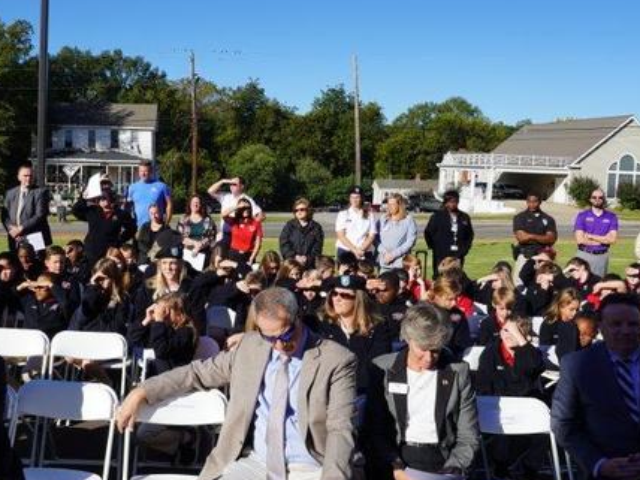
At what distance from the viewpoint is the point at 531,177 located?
65400 mm

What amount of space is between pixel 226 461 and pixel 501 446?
218cm

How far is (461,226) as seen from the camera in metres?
11.9

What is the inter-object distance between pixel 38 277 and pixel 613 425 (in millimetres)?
5062

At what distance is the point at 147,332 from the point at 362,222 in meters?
5.62

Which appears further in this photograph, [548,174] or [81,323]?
[548,174]

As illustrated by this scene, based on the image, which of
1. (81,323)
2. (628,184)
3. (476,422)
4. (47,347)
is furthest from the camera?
(628,184)

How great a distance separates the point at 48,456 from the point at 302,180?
51005 mm

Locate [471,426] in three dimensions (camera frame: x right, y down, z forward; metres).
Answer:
(0.69, 0.87, 4.13)

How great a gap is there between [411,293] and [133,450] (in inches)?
174

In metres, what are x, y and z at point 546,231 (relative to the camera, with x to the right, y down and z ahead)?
(2.91, -0.12, 11.64)

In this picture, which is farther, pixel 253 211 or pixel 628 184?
pixel 628 184

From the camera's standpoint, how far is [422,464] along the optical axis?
13.5 feet

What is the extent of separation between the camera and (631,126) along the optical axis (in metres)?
63.4

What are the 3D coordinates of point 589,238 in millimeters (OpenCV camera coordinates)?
(3315, -22, 11175)

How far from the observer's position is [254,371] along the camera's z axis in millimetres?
4172

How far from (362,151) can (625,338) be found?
74.5 metres

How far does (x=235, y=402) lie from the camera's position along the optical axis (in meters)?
4.17

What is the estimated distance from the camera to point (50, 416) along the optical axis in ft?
14.7

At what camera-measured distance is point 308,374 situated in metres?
4.08

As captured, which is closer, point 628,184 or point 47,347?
point 47,347

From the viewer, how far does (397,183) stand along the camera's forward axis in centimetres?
6789

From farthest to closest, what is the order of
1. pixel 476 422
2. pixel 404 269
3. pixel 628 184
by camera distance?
1. pixel 628 184
2. pixel 404 269
3. pixel 476 422
